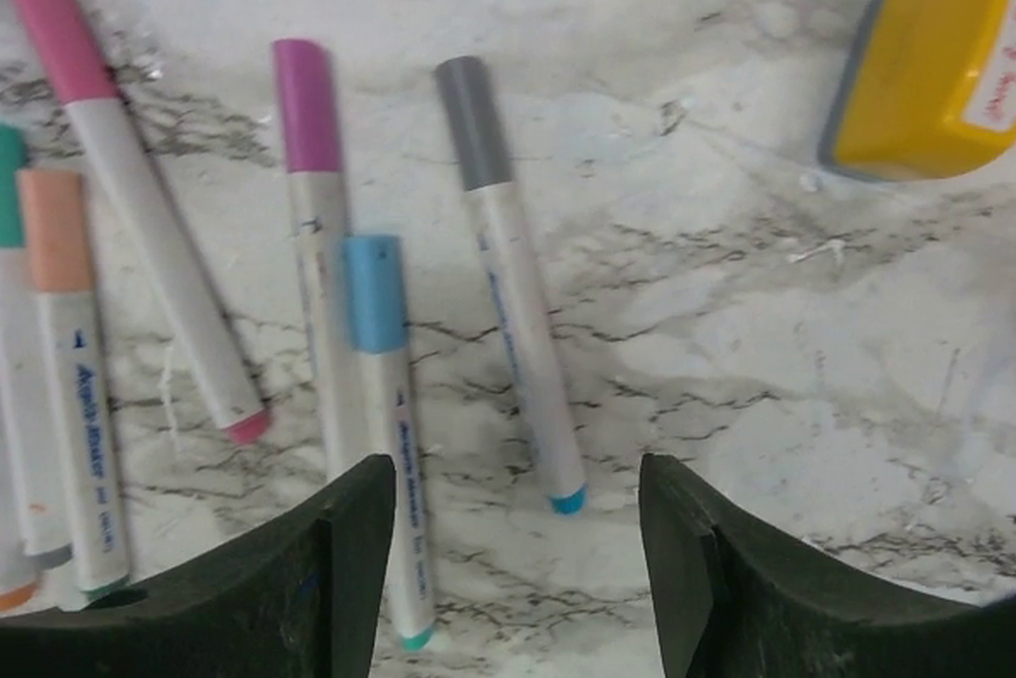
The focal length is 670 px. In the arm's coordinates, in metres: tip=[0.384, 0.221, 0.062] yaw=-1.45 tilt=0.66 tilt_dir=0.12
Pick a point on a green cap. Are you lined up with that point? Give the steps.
Green cap: pixel (12, 152)
Spot straight below the gripper: (520, 418)
Error right in the picture ≈ -0.126 m
Error up in the picture ≈ 0.071 m
Picture right, in the arm's axes = (cos(yaw), sin(yaw)) = (cos(-1.45), sin(-1.45)) = (0.121, -0.993)
Picture up, in the arm's axes = (-sin(yaw), cos(yaw)) = (0.993, 0.121)
Move = error right × picture right + error up × picture up = -0.126 × (0.121, -0.993) + 0.071 × (0.993, 0.121) = (0.055, 0.134) m
Goal = tip + move = (0.384, 0.221) + (0.055, 0.134) = (0.439, 0.355) m
Length of the move = √(0.055² + 0.134²) = 0.145 m
Lined up (within 0.02 m)? 0.145 ≥ 0.02, so no
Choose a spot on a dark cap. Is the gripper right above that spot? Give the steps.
Dark cap: pixel (463, 79)
Spot straight below the gripper: (520, 418)
Error right in the picture ≈ -0.013 m
Error up in the picture ≈ 0.087 m
Picture right, in the arm's axes = (cos(yaw), sin(yaw)) = (cos(-1.45), sin(-1.45)) = (0.121, -0.993)
Picture up, in the arm's axes = (-sin(yaw), cos(yaw)) = (0.993, 0.121)
Move = error right × picture right + error up × picture up = -0.013 × (0.121, -0.993) + 0.087 × (0.993, 0.121) = (0.085, 0.023) m
Goal = tip + move = (0.384, 0.221) + (0.085, 0.023) = (0.469, 0.244) m
Length of the move = √(0.085² + 0.023²) = 0.088 m
Lined up (within 0.02 m)? 0.088 ≥ 0.02, so no
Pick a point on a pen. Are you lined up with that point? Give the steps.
Pen: pixel (497, 215)
Spot straight below the gripper: (520, 418)
Error right in the picture ≈ -0.004 m
Error up in the picture ≈ 0.055 m
Picture right, in the arm's axes = (cos(yaw), sin(yaw)) = (cos(-1.45), sin(-1.45)) = (0.121, -0.993)
Picture up, in the arm's axes = (-sin(yaw), cos(yaw)) = (0.993, 0.121)
Move = error right × picture right + error up × picture up = -0.004 × (0.121, -0.993) + 0.055 × (0.993, 0.121) = (0.054, 0.011) m
Goal = tip + move = (0.384, 0.221) + (0.054, 0.011) = (0.438, 0.232) m
Length of the move = √(0.054² + 0.011²) = 0.055 m
Lined up (within 0.02 m)? 0.055 ≥ 0.02, so no
